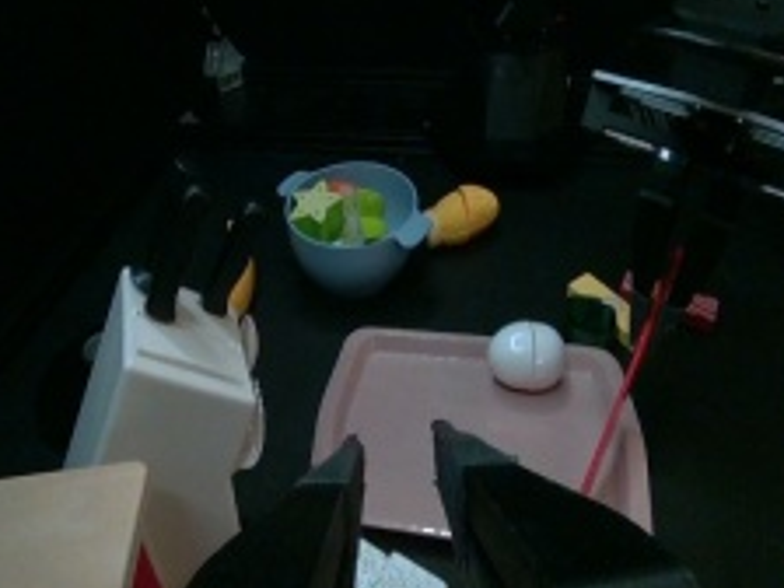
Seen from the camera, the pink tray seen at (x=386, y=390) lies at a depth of 437 mm.
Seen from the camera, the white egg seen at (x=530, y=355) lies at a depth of 413 mm.
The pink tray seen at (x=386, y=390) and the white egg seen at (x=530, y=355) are 112 mm apart.
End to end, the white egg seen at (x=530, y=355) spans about 59 mm.
